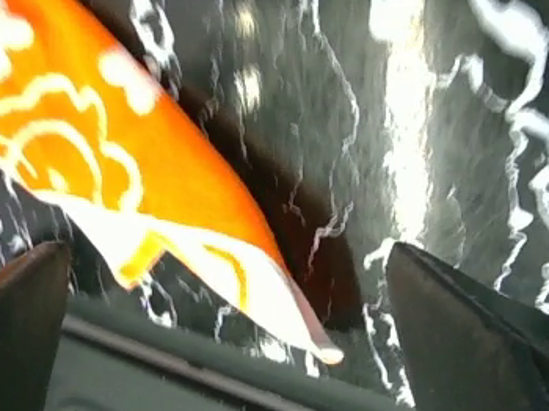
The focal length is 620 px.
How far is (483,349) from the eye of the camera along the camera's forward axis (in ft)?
0.308

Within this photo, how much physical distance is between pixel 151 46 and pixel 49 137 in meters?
0.091

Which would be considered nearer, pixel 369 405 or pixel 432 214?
pixel 432 214

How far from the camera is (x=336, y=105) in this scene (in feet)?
0.862

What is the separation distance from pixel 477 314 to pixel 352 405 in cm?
23.6

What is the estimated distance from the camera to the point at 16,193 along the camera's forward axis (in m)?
0.423

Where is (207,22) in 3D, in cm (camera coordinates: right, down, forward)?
(-3.2, -8.6, 28.4)

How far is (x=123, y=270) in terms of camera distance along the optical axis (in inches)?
14.76

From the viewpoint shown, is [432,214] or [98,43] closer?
[432,214]

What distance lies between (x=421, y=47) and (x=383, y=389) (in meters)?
0.162

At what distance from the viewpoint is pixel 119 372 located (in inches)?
16.65

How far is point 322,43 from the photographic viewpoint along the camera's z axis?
256 millimetres

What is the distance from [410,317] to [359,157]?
14.0 cm

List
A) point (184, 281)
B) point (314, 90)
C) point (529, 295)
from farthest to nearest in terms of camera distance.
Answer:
1. point (184, 281)
2. point (314, 90)
3. point (529, 295)

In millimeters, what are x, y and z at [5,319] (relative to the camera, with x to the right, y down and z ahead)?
(-46, 20, 104)

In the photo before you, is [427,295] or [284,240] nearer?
[427,295]

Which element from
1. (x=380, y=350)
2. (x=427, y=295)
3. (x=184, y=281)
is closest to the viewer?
(x=427, y=295)

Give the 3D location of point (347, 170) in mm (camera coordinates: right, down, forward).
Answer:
(31, -16, 271)

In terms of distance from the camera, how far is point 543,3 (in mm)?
207

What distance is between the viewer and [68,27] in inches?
12.49

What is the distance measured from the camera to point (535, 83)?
0.714 feet

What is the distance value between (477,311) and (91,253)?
0.334 m

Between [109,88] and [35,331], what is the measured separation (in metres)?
0.212
